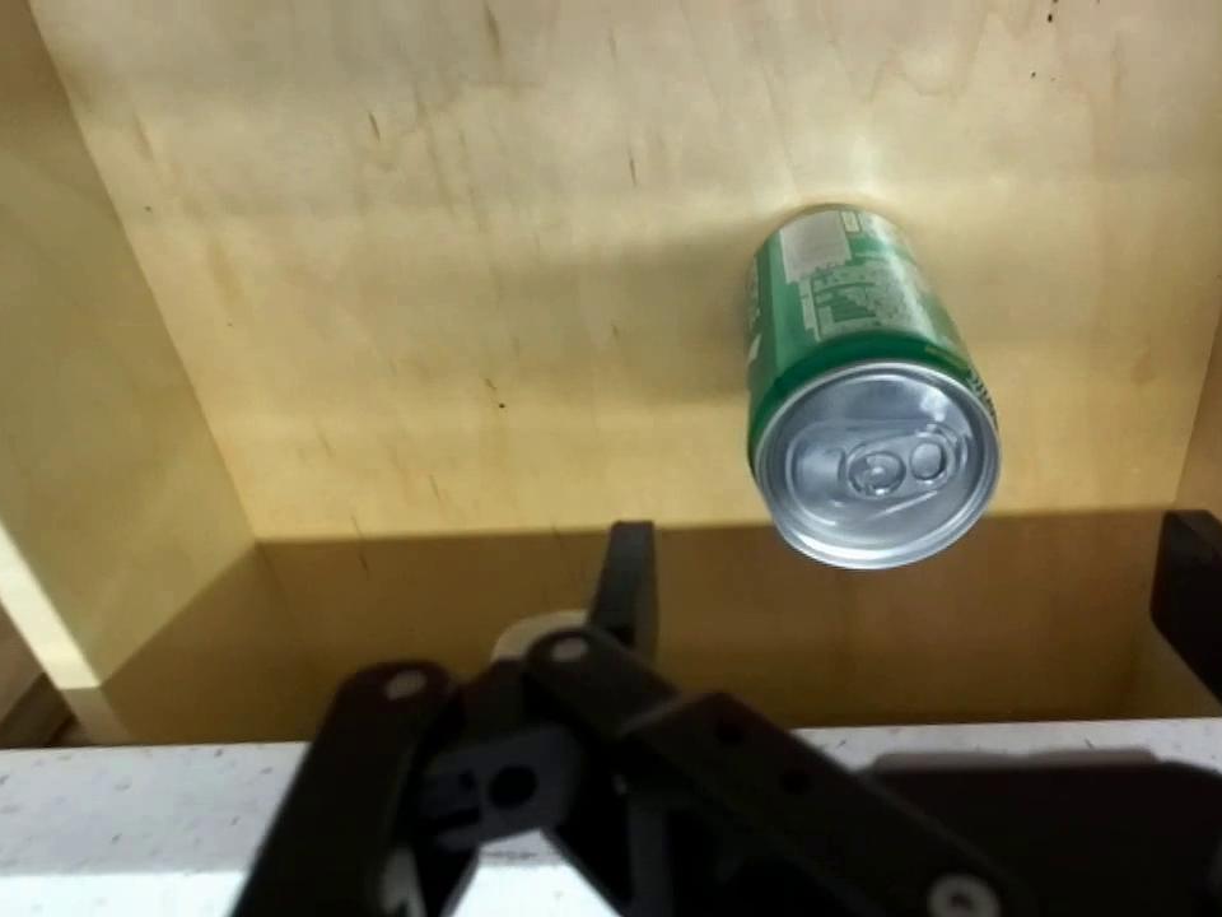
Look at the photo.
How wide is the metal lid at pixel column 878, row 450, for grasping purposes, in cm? 5.2 cm.
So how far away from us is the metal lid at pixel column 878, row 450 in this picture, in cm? 20.2 cm.
